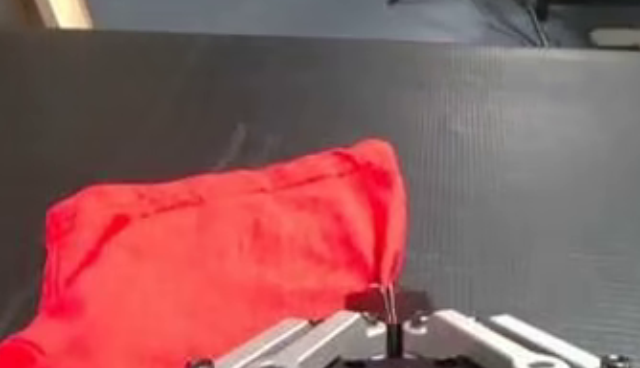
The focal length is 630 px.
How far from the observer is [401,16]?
2.131 meters

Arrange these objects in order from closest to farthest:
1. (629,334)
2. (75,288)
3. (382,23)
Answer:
(629,334) < (75,288) < (382,23)

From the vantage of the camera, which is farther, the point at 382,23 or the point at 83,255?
the point at 382,23

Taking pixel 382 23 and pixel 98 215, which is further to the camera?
pixel 382 23

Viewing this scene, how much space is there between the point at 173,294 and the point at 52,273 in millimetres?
44

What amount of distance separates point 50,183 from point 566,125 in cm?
24.0

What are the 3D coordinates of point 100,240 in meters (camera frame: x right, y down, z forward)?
(-0.089, 0.023, 0.265)

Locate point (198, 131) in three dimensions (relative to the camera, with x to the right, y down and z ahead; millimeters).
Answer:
(-59, -26, 312)

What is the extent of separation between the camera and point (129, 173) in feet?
0.959

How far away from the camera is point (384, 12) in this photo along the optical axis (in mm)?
2169

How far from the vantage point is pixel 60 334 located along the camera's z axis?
240 millimetres

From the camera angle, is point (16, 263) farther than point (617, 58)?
No

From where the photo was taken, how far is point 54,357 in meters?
0.236

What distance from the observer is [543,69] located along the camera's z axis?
33.0 cm

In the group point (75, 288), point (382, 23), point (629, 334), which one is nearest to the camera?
point (629, 334)

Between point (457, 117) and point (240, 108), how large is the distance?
11.0 cm

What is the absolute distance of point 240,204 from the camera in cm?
26.7

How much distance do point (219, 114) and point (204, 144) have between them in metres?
0.025

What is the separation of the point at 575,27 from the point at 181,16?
136.4cm

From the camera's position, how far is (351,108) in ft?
1.041

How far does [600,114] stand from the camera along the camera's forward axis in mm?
297

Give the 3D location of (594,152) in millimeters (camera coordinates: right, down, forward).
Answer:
(124, -14, 277)

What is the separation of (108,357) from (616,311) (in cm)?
18.1
